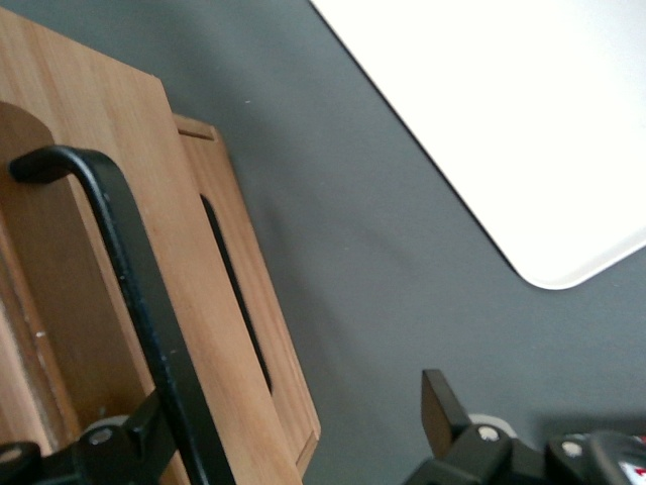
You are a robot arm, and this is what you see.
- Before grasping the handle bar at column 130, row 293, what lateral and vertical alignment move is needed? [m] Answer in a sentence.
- Aligning the claw with the handle bar at column 130, row 293 in the end effector's frame takes 0.050 m left and 0.042 m up.
